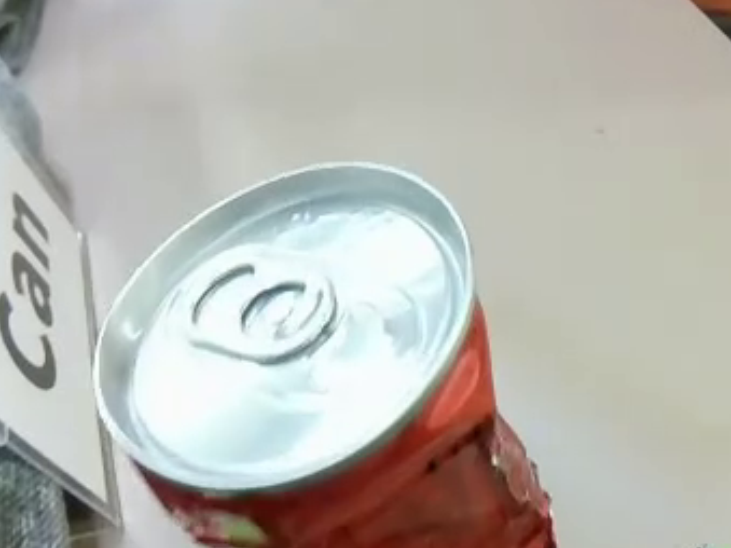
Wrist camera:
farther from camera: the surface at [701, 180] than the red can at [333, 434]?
Yes.

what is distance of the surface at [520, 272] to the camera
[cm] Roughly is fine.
It's roughly 25 centimetres from the lens.

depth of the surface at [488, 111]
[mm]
Approximately 300 millimetres.

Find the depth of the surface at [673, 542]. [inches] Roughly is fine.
About 7 inches from the camera.

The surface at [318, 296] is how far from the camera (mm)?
The depth is 99 millimetres.

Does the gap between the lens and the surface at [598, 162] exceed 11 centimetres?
Yes.

